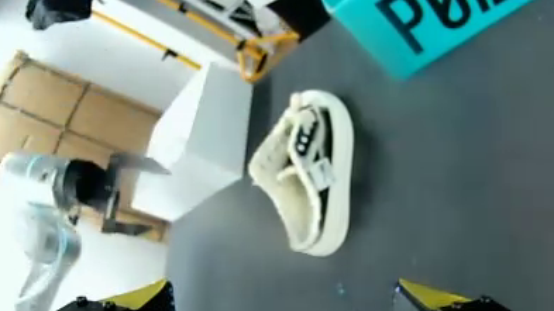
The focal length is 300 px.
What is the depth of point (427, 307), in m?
0.082
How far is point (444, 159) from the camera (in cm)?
30.5
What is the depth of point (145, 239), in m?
1.552
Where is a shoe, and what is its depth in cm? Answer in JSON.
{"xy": [302, 165], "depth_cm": 36.3}
